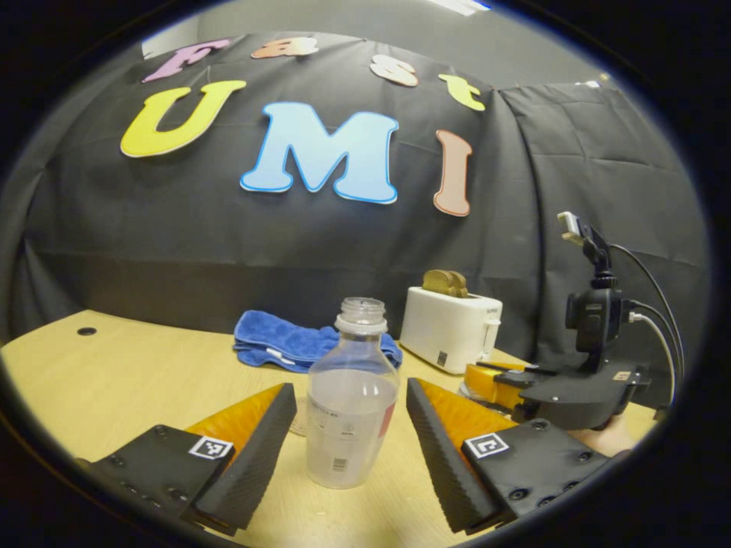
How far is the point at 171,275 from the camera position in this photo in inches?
18.41

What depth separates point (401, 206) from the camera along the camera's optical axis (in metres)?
0.590

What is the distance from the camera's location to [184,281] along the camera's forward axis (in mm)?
478

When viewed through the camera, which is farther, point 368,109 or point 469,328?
point 368,109

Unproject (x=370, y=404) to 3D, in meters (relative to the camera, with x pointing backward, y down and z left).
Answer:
(-0.131, 0.092, -0.004)

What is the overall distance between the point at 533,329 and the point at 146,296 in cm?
124.5

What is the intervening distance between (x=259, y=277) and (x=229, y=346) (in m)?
0.193

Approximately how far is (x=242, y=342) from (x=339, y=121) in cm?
66.3

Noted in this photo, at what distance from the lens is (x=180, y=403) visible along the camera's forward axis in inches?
8.63

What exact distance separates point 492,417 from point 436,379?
1.258 feet

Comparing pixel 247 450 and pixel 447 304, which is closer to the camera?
pixel 247 450

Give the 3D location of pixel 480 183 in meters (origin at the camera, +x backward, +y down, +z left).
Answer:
(-0.682, -0.335, -0.381)

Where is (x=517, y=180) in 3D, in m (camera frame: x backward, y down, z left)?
(-0.713, -0.399, -0.572)

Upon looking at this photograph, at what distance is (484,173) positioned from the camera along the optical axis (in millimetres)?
687

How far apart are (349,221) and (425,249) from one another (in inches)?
8.43

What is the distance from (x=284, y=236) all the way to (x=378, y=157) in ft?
1.075

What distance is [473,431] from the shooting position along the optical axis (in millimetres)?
77

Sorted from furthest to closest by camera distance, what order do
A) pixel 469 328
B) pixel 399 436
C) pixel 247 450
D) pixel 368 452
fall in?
pixel 469 328, pixel 399 436, pixel 368 452, pixel 247 450

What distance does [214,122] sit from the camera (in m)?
0.450

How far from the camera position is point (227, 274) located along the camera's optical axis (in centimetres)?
50.1

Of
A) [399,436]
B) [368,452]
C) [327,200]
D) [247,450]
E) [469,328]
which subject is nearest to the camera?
[247,450]

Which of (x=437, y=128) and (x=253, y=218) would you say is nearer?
(x=253, y=218)

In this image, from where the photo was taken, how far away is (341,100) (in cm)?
53.6
